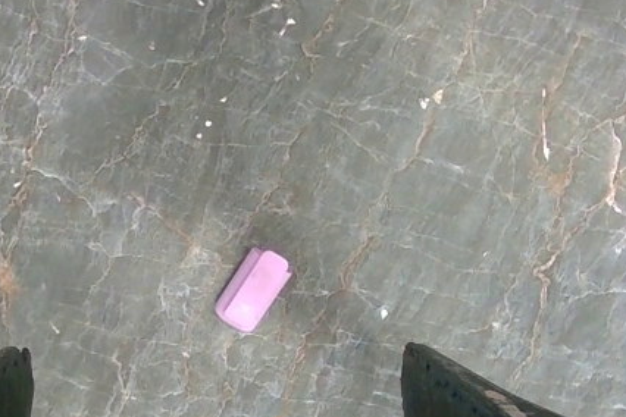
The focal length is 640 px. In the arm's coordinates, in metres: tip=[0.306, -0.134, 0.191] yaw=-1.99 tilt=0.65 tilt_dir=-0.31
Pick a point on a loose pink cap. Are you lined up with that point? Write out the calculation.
Loose pink cap: at (253, 291)
Going straight down, the gripper lands at: (246, 230)
Gap right in the image ≈ 0.004 m
Gap up in the image ≈ -0.028 m
Image right, in the arm's axes = (cos(yaw), sin(yaw)) = (cos(-1.99), sin(-1.99)) = (-0.407, -0.913)
Image up, in the arm's axes = (-sin(yaw), cos(yaw)) = (0.913, -0.407)
Move = gap right × image right + gap up × image up = 0.004 × (-0.407, -0.913) + (-0.028) × (0.913, -0.407) = (-0.027, 0.008) m
New position = tip + move = (0.306, -0.134) + (-0.027, 0.008) = (0.279, -0.126) m
Distance to move = √((-0.027)² + 0.008²) = 0.028 m
Lined up (within 0.02 m)? 0.028 ≥ 0.02, so no
